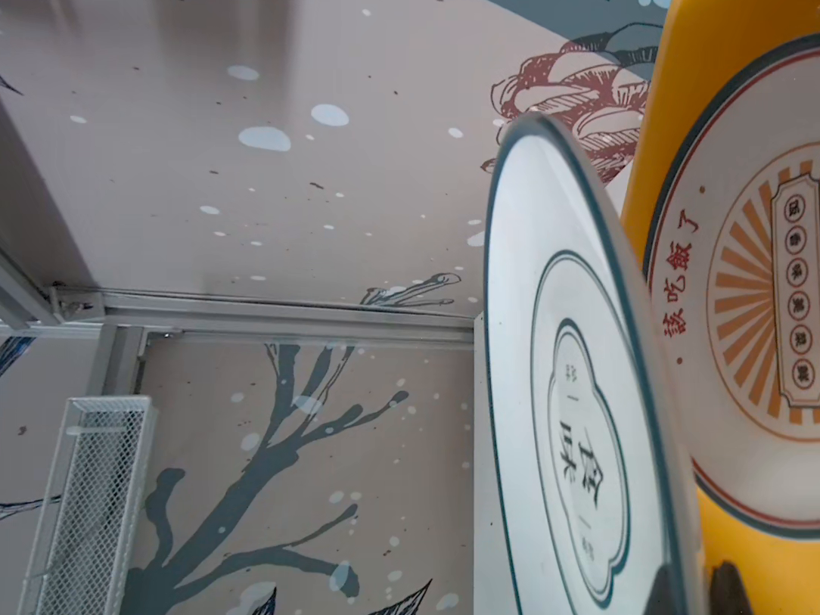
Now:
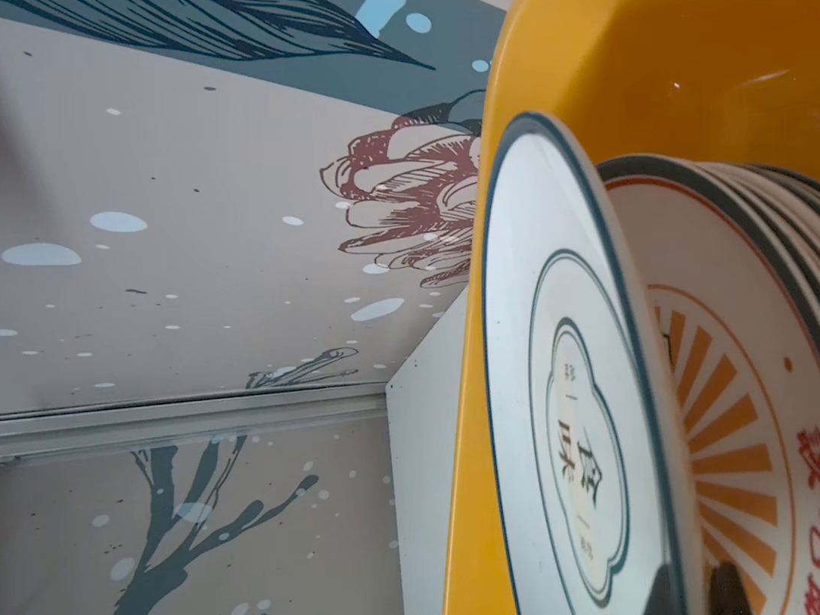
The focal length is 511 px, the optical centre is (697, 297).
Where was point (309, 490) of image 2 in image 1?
[400, 404]
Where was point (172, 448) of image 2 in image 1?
[295, 347]
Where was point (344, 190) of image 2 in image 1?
[504, 108]
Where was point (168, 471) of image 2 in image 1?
[291, 366]
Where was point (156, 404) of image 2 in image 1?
[289, 305]
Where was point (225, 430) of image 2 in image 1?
[339, 338]
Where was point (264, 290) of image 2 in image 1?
[409, 201]
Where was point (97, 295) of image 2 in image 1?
[288, 184]
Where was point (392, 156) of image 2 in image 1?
[551, 79]
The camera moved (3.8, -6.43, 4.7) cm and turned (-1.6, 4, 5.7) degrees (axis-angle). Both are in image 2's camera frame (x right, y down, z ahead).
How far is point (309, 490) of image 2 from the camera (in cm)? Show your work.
In image 1: (400, 404)
Lens distortion: small, but non-square pixels can throw off triangulation
Estimated depth ≈ 64.0 cm
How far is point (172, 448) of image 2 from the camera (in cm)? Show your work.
In image 1: (295, 347)
Lens distortion: small, but non-square pixels can throw off triangulation
Estimated depth ≈ 57.5 cm
